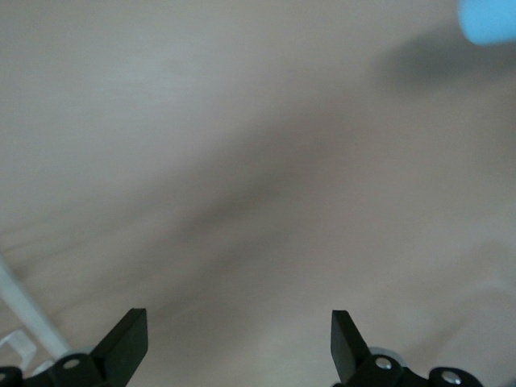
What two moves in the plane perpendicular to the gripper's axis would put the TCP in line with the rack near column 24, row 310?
Left: 316 mm, down: 118 mm.
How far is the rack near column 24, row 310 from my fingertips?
423 mm.
